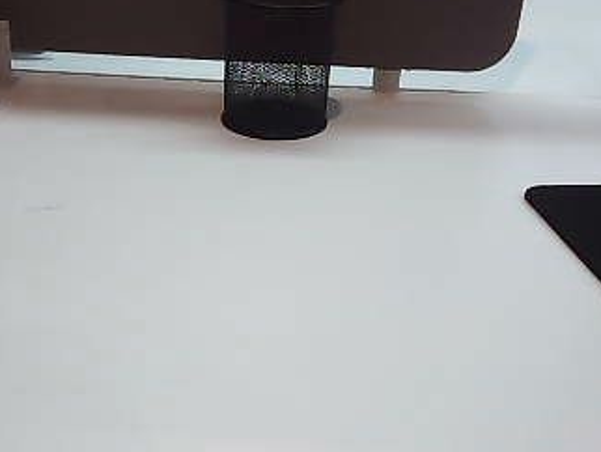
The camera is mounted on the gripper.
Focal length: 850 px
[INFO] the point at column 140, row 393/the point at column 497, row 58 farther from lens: the point at column 497, row 58
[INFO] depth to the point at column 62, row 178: 56.2 cm
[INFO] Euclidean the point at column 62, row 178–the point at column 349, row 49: 29.2 cm
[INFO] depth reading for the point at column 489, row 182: 59.6 cm
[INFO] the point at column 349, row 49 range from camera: 74.0 cm
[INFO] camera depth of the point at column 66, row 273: 45.1 cm
